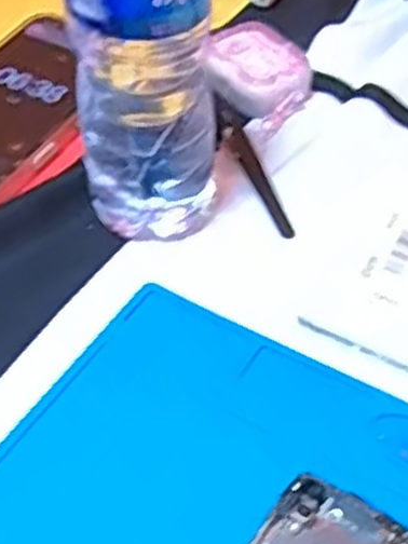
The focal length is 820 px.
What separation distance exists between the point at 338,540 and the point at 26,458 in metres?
0.14

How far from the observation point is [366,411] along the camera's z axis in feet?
1.20

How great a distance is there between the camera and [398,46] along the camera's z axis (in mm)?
582

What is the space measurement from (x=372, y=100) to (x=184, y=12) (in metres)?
0.21

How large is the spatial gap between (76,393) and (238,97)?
0.747ft

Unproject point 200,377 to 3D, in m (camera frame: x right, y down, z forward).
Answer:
(-0.002, 0.049, 0.385)

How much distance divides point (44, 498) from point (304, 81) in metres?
0.31

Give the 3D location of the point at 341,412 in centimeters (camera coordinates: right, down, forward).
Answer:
(6.3, 6.4, 36.8)

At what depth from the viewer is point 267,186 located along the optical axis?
0.48 metres

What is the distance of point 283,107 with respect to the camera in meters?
0.52

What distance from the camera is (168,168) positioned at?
16.51 inches

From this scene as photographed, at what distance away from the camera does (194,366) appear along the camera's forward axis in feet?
1.27

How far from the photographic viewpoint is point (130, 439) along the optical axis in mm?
364

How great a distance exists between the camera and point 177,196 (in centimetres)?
43.5

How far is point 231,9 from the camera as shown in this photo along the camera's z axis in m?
0.61

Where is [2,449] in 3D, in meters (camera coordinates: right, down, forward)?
(-0.085, 0.076, 0.356)
